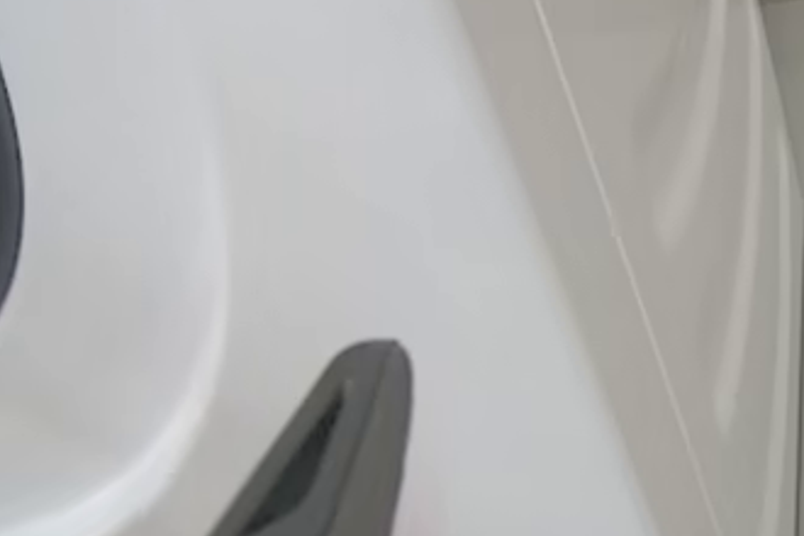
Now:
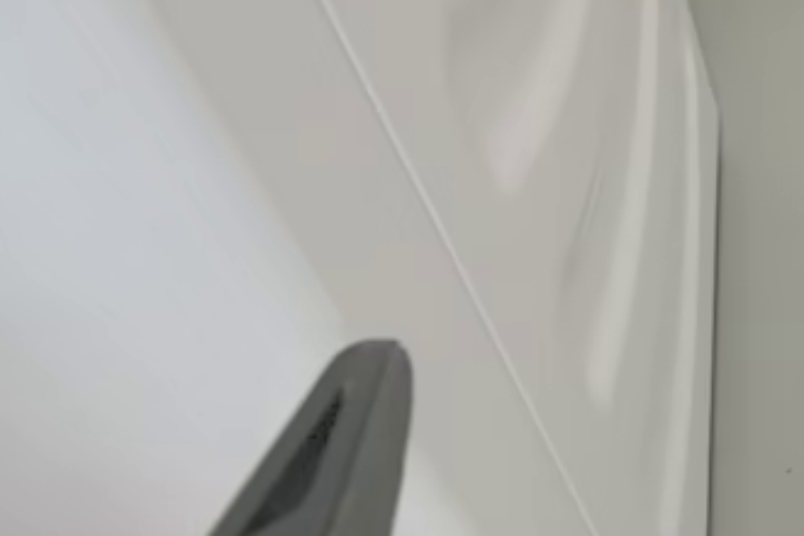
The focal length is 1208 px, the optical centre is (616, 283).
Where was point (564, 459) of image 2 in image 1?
[702, 468]
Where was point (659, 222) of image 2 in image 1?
[763, 294]
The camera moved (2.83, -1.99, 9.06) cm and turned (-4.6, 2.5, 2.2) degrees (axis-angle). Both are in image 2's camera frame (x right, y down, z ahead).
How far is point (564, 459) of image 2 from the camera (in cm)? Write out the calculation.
Same point in image 1: (702, 468)
Lens distortion: small
Corrected for the turn = (702, 468) rotated by (4.6, -2.5, -2.2) degrees = (654, 367)
Parallax in y = 367 - 459 = -92 px
Pixels from centre = 367 - 283 = 84 px
Depth = (focal length * move down - pixels from centre * move ahead) / parallax = (1208 * (-1.99) - 84 * 9.06) / (-92) = (-2403.92 - 761.04) / (-92) = -3164.96 / (-92) = 34.4 cm
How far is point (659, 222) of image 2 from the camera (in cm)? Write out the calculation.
Same point in image 1: (763, 294)
Lens distortion: small
Corrected for the turn = (763, 294) rotated by (4.6, -2.5, -2.2) degrees = (709, 192)
Parallax in x = 709 - 659 = 50 px
Pixels from centre = 709 - 616 = 93 px
Depth = (focal length * move right - pixels from centre * move ahead) / parallax = (1208 * 2.83 - 93 * 9.06) / 50 = (3418.64 - 842.58) / 50 = 2576.06 / 50 = 51.5 cm
